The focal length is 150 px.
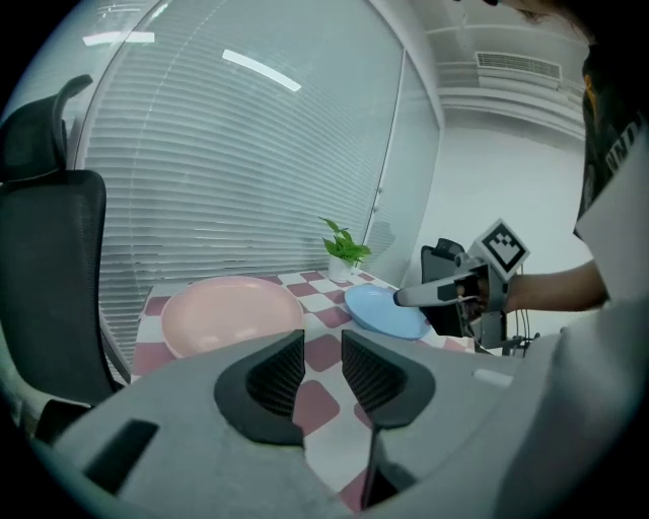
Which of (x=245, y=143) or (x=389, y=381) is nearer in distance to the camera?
(x=389, y=381)

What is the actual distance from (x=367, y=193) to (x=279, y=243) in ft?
1.719

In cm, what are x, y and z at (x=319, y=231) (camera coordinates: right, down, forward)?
(-2.1, -10.7, 63.1)

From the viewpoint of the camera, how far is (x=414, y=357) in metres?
0.063

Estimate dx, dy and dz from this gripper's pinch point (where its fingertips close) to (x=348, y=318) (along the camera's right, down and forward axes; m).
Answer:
(0.052, 0.104, 0.261)

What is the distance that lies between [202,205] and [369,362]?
1.536ft

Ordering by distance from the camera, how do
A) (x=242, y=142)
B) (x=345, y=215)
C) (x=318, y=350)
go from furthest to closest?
(x=345, y=215)
(x=242, y=142)
(x=318, y=350)

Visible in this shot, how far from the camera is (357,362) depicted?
89 mm

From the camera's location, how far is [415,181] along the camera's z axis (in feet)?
3.617

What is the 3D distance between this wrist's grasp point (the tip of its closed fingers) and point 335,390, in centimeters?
16.5

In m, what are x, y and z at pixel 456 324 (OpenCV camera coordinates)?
(0.192, 0.099, 0.171)

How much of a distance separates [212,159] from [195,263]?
0.284 m

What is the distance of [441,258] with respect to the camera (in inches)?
50.08

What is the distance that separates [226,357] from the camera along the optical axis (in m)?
0.057

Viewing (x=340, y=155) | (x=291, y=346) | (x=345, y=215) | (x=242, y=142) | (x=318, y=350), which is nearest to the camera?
(x=291, y=346)

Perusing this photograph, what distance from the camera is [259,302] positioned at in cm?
32.4

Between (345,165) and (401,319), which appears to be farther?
(345,165)

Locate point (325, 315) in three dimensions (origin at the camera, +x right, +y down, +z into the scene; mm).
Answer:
(0, 146, 365)

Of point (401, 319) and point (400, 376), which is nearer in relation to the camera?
point (400, 376)

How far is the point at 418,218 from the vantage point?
1432 millimetres

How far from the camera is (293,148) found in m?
0.425

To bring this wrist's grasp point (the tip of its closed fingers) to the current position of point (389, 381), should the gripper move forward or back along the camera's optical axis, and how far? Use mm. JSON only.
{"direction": "back", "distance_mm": 49}

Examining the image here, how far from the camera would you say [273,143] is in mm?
379

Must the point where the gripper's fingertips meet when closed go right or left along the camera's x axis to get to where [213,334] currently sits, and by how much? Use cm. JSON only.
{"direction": "left", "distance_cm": 20.3}

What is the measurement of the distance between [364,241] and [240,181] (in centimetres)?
67.2

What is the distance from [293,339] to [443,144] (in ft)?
7.880

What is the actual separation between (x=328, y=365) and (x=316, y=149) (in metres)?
0.619
